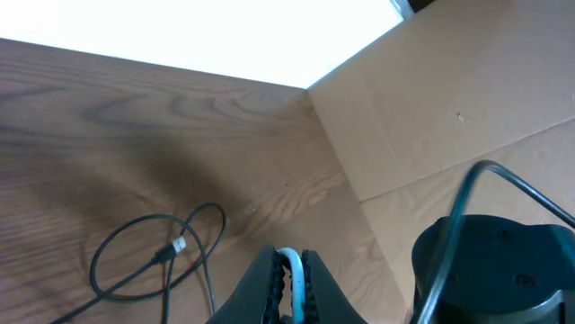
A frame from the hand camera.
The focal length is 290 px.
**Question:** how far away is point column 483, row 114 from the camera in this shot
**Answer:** Point column 483, row 114 sits about 73.0 centimetres away.

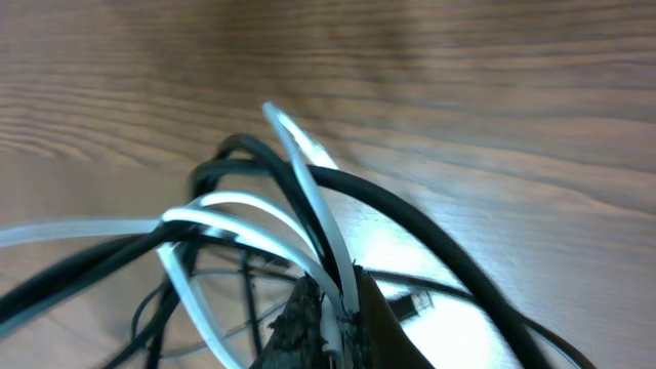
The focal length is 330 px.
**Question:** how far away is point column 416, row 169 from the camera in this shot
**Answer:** Point column 416, row 169 sits about 21.5 centimetres away.

